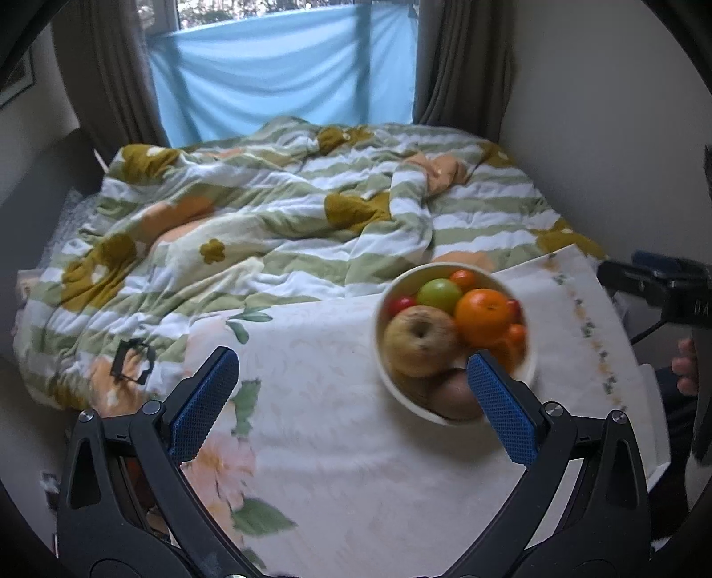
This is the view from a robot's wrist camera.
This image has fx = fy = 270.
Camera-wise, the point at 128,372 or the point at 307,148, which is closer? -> the point at 128,372
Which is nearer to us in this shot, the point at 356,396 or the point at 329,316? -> the point at 356,396
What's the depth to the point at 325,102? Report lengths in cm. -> 118.6 centimetres
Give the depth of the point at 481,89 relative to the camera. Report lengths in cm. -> 104.3 centimetres
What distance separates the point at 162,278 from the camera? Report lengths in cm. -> 56.4 centimetres
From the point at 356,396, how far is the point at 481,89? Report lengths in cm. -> 145.3 centimetres
